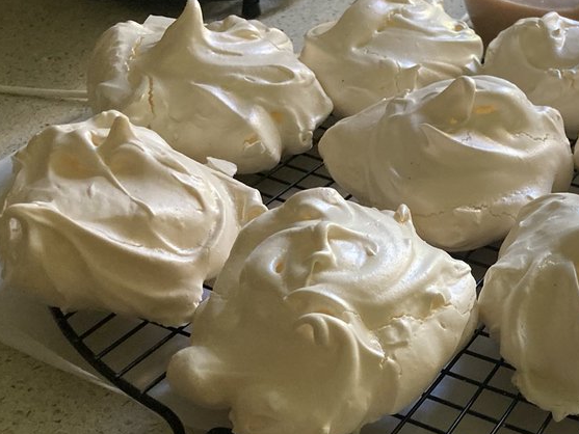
Does the cream-colored meringue at (323, 322) surpass 5 cm in width? Return a boolean.
=> True
Give the depth of the cream-colored meringue at (323, 322) relative to the camera. Report lengths in centimeters.
=> 58.5 cm
